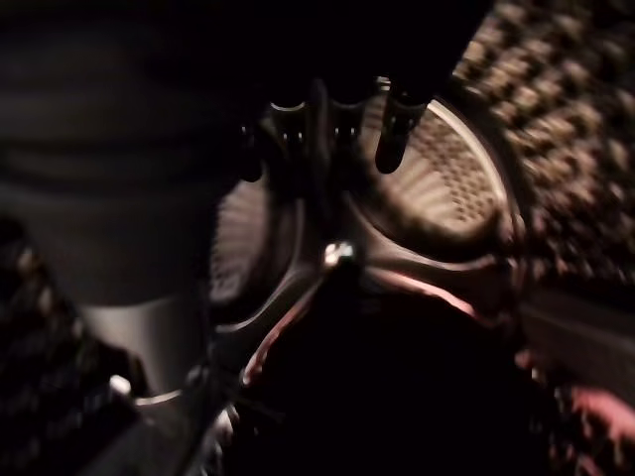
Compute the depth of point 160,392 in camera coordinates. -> Estimated at 101 millimeters.
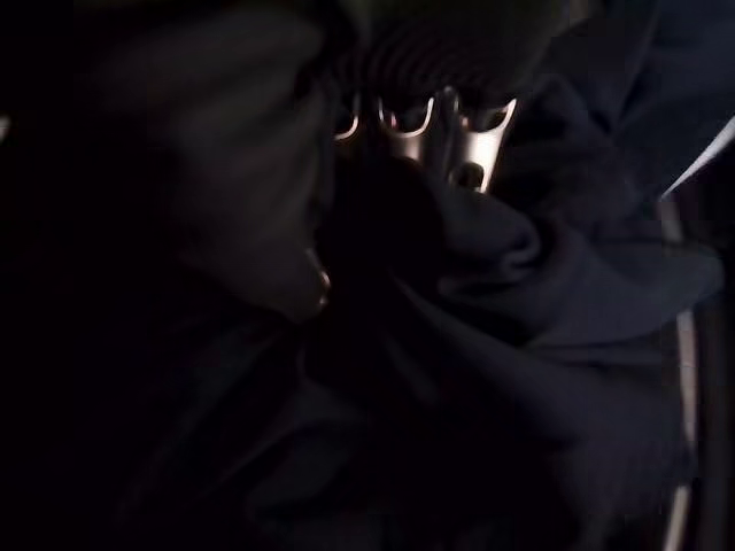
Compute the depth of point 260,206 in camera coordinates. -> Estimated at 74 millimeters.
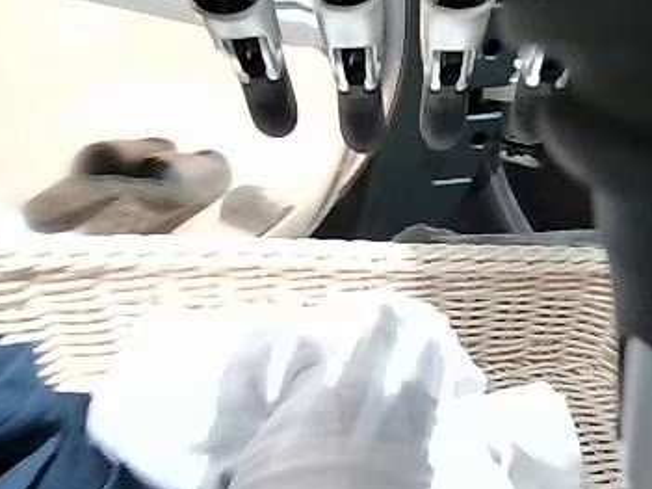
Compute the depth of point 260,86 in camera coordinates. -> Estimated at 164 millimeters.
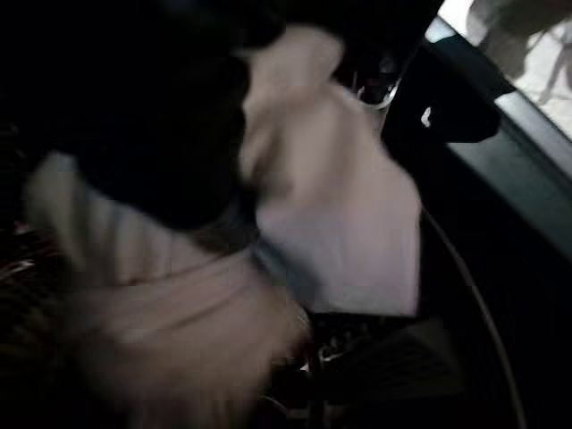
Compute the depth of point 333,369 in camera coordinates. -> Estimated at 101 millimeters.
